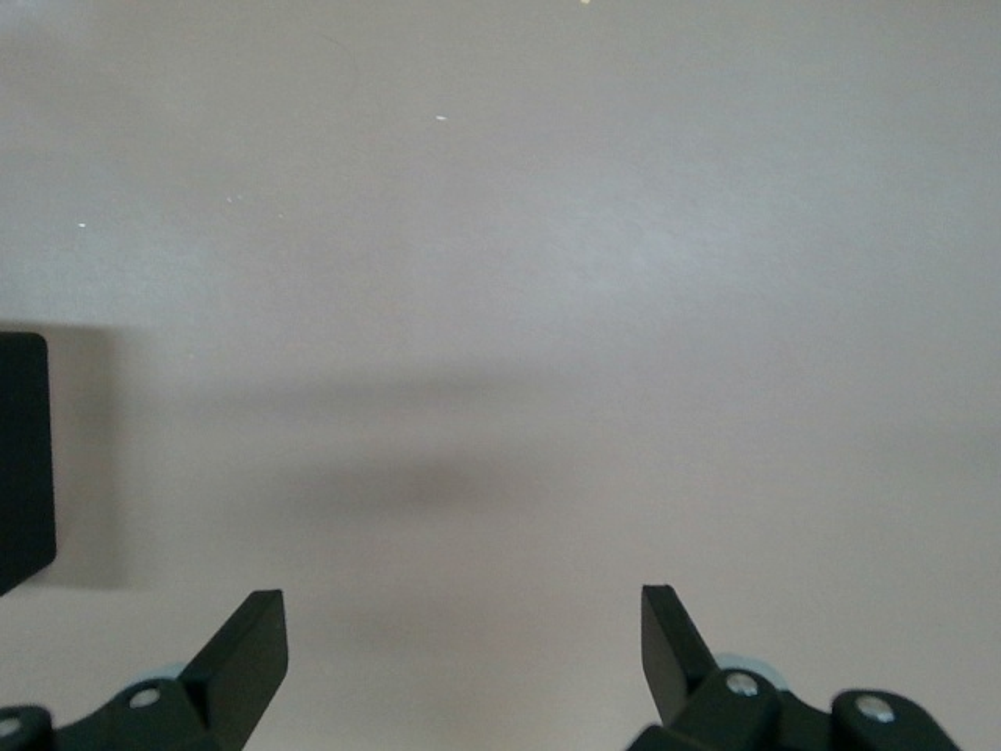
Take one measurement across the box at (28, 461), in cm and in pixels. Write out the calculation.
Actual size ~ 22.2 cm
Opposite edges: (28, 332), (28, 578)
Apparent size = 578 - 332 = 246 px
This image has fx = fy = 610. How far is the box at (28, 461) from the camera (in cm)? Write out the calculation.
Depth = focal length * actual size / apparent size = 610 * 22.2 / 246 = 55.0 cm
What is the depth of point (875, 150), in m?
0.482
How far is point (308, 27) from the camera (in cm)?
49.2
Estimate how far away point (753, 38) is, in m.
0.477
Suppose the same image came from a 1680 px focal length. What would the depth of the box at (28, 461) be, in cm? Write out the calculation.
Depth = focal length * actual size / apparent size = 1680 * 22.2 / 246 = 151.6 cm
